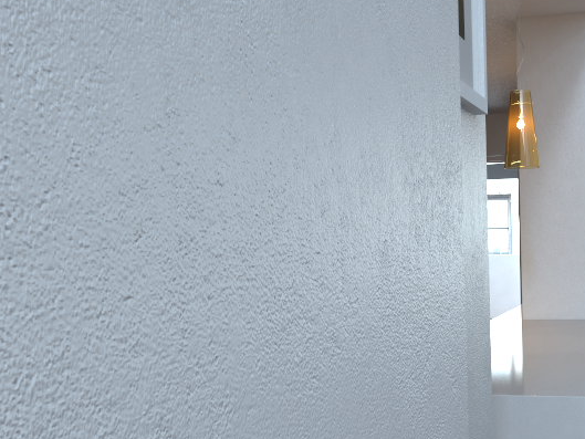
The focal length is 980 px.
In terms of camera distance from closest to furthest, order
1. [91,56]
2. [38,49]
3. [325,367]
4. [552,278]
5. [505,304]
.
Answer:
[38,49] < [91,56] < [325,367] < [552,278] < [505,304]

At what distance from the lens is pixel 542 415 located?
8.80ft

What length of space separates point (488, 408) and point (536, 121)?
13.3 ft

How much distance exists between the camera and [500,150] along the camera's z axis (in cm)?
924

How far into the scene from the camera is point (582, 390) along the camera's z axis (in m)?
2.74

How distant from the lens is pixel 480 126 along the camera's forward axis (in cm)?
144

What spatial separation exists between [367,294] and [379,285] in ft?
0.08

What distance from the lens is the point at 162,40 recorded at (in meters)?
0.33

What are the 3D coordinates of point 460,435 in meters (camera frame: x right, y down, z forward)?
(0.13, 0.17, 0.76)

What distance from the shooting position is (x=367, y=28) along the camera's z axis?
1.82ft

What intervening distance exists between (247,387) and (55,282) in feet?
0.43

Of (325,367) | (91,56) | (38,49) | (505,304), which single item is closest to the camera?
(38,49)

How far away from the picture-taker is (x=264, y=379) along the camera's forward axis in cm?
40

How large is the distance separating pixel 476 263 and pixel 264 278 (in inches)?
39.7

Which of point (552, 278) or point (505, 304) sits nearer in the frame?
point (552, 278)

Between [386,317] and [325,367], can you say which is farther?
[386,317]

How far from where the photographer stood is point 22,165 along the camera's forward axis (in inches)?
10.2

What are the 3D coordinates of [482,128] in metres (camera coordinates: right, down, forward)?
(0.28, -0.14, 1.46)

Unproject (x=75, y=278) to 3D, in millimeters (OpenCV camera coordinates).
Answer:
(-60, 17, 279)

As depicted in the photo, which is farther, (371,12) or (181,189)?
(371,12)

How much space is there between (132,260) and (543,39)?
525 centimetres

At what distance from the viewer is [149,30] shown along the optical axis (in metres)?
0.33

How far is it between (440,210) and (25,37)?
1.60 ft
